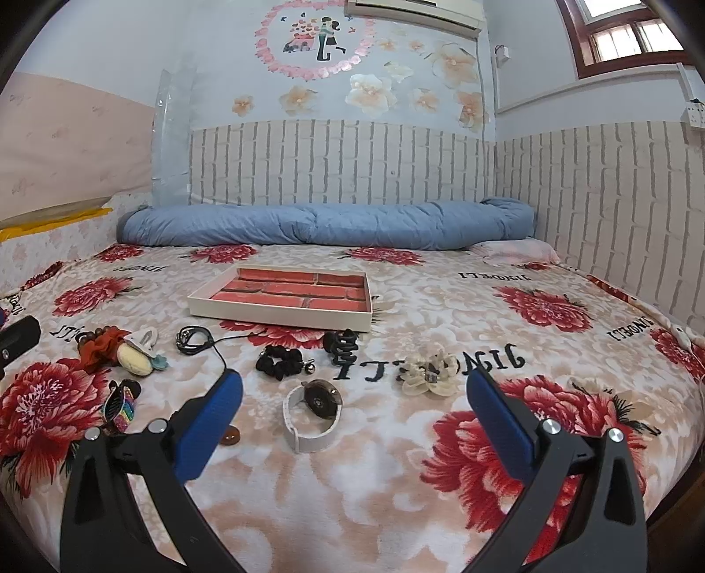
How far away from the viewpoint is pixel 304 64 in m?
1.12

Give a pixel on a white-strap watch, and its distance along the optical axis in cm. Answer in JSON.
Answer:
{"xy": [313, 412], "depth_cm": 25.4}

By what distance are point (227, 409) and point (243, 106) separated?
162.9cm

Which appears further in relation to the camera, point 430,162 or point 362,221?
point 430,162

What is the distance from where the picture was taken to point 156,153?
1140mm

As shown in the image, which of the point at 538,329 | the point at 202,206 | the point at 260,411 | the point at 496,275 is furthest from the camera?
the point at 202,206

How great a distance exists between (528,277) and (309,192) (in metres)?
1.14

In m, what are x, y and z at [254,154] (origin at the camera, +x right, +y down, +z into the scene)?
(-0.544, -0.742, 1.288)

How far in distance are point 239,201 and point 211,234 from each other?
469mm

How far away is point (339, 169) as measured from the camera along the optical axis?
1.36m

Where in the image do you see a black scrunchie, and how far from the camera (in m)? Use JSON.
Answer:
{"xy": [280, 362], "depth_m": 0.305}

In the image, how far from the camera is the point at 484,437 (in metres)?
0.21

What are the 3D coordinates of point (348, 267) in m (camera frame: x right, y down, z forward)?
(-0.014, -0.061, 0.769)

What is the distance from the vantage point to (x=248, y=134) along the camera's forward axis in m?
1.25

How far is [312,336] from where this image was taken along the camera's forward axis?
0.41 m

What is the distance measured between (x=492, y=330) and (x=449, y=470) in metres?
0.32

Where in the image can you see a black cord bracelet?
[194, 340]

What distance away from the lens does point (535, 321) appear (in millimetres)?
468

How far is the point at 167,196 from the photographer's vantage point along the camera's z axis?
1280 mm

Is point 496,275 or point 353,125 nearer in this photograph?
point 496,275

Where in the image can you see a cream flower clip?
(430, 368)
